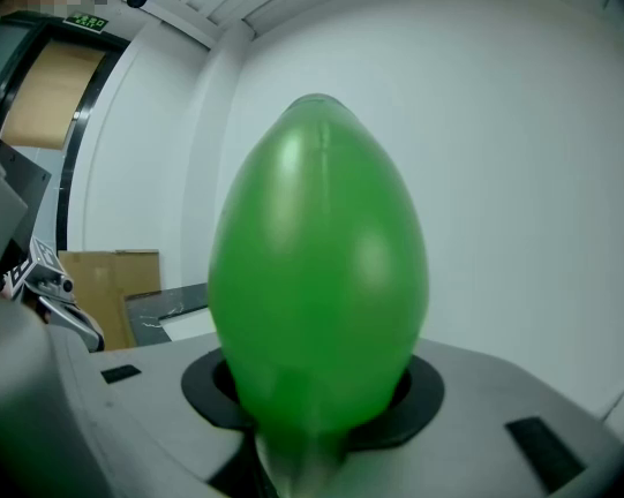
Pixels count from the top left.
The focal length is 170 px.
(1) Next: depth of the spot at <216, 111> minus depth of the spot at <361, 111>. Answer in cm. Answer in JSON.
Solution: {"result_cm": 30.8}
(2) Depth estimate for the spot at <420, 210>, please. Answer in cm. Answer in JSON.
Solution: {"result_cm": 47.1}
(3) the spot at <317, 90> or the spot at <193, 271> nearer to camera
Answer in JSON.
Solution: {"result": "spot at <317, 90>"}
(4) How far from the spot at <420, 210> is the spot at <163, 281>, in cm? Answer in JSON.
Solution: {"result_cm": 145.2}
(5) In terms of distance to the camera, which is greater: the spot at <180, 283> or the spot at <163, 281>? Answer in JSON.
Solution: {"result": "spot at <163, 281>"}
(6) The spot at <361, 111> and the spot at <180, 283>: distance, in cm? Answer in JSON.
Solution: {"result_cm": 118.6}
